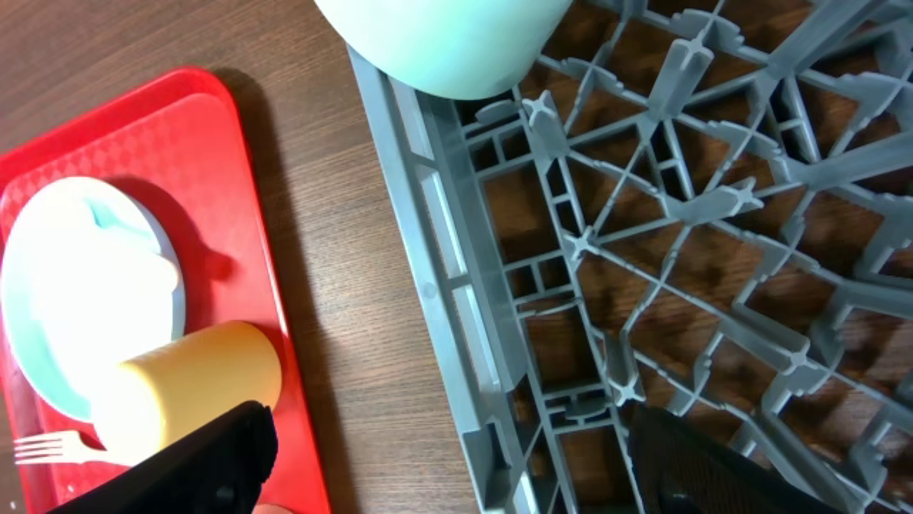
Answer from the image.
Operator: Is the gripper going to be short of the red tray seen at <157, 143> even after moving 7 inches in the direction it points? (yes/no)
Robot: Yes
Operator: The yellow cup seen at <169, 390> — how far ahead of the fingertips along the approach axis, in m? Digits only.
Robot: 0.120
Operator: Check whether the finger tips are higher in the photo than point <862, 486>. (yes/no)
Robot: Yes
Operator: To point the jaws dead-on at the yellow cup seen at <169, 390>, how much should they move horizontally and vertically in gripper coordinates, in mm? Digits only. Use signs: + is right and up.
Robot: (-152, -96)
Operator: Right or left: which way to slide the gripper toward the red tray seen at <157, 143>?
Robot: left
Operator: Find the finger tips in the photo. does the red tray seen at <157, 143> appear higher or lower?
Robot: Higher
